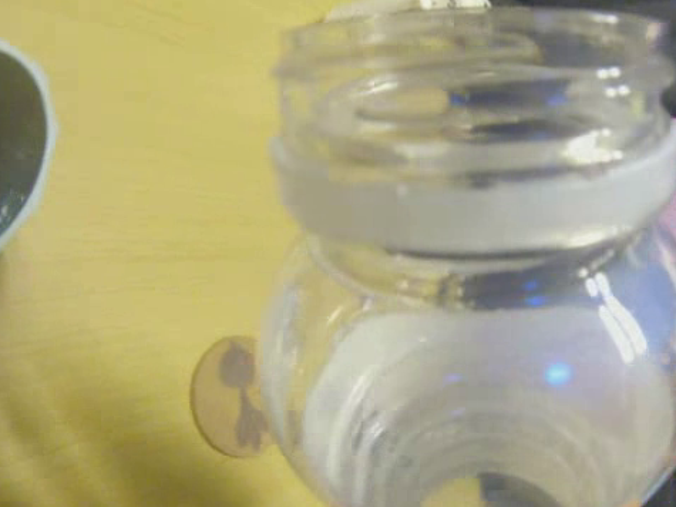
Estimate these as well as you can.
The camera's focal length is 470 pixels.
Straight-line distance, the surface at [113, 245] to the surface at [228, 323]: 0.099 m.
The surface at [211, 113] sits 0.330 m from the camera.
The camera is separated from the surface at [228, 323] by 0.302 m.
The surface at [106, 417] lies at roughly 0.215 m from the camera.
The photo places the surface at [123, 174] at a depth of 0.264 m.
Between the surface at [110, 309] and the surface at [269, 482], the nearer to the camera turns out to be the surface at [110, 309].
